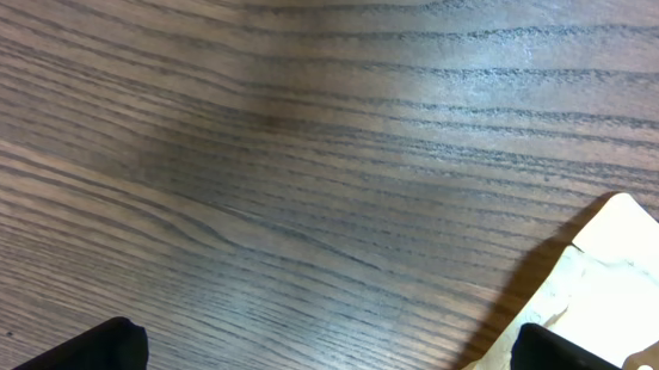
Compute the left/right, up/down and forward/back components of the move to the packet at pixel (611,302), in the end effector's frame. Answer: 11.6cm to the right; 3.2cm down; 5.1cm forward
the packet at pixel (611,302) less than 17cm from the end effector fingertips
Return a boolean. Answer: true
